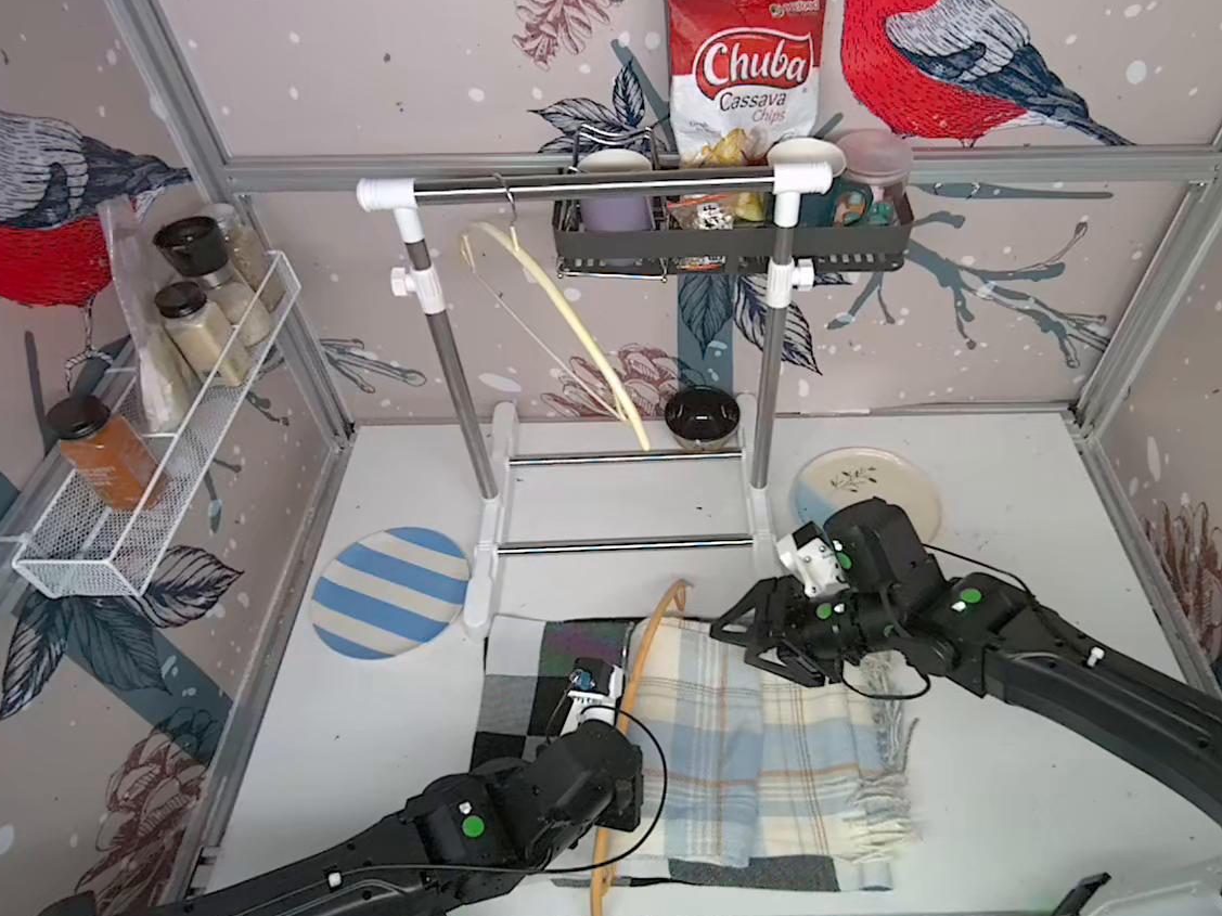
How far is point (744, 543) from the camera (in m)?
0.99
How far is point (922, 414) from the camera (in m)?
1.27
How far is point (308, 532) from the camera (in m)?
1.17
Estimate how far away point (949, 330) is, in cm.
120.3
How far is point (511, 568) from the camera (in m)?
1.07
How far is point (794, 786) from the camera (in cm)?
84.0
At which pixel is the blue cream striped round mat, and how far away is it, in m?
(384, 593), 1.036 m
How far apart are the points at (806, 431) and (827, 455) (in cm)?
7.1
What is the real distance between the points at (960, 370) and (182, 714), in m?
1.17
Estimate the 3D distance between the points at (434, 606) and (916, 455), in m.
0.72
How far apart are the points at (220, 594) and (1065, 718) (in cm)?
92.9
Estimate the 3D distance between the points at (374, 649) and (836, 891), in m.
0.60
